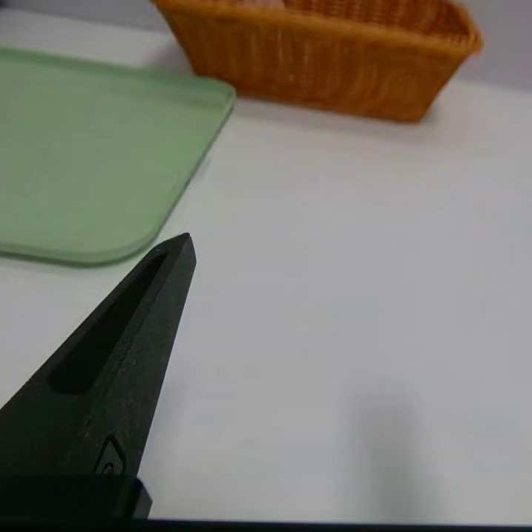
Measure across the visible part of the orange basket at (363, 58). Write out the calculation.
Real size: about 24.5 cm
Opposite edges: (189, 60), (462, 60)
Size in pixels = 462 - 189 = 273 px
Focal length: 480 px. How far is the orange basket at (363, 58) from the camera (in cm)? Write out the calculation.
Distance = focal length * real size / size in pixels = 480 * 24.5 / 273 = 43.1 cm
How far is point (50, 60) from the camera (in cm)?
44.3
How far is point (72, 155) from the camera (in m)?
0.337
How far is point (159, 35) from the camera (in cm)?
56.7
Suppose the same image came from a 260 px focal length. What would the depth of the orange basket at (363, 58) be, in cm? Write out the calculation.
Distance = focal length * real size / size in pixels = 260 * 24.5 / 273 = 23.3 cm
